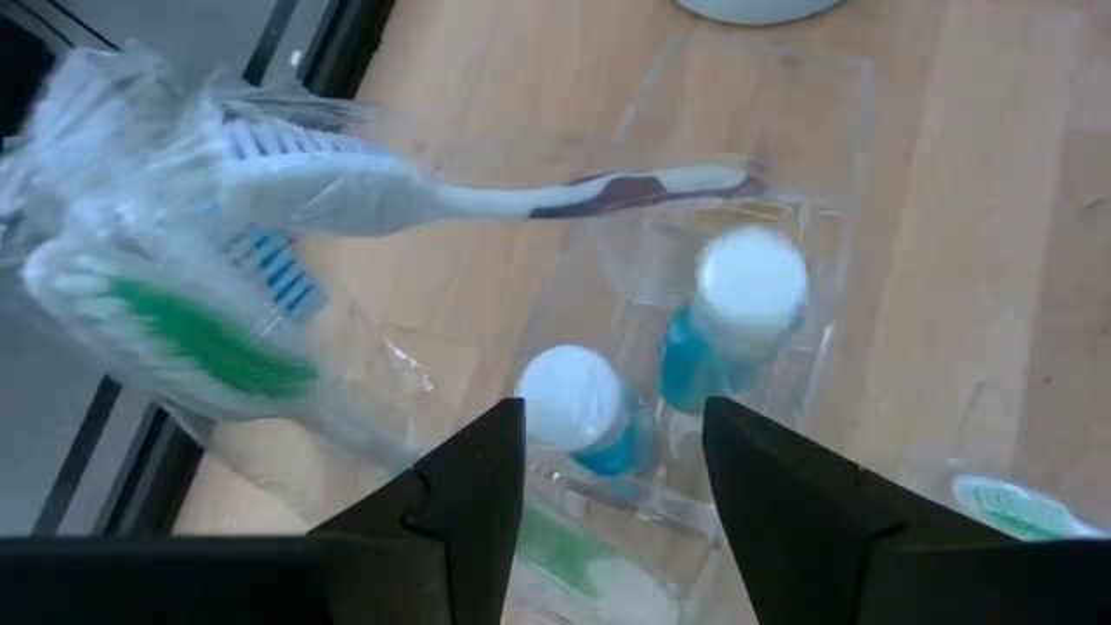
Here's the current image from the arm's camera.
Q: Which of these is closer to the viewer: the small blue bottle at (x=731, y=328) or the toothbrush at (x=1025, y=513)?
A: the small blue bottle
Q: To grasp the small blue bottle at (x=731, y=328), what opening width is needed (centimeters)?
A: 2.1 cm
